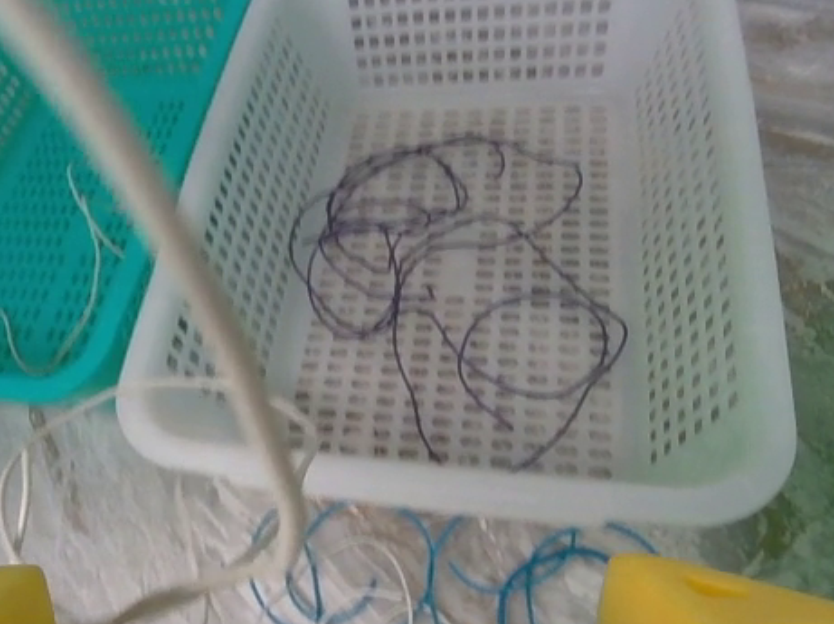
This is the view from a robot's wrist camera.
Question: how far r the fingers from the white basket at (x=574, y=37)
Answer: ~0.442 metres

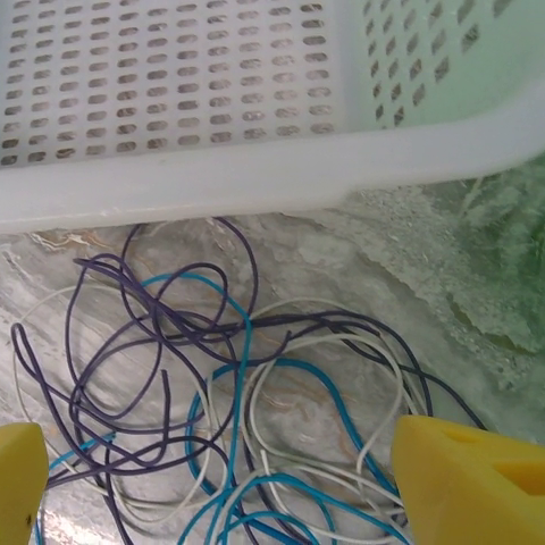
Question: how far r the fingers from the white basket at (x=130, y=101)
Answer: ~0.184 metres

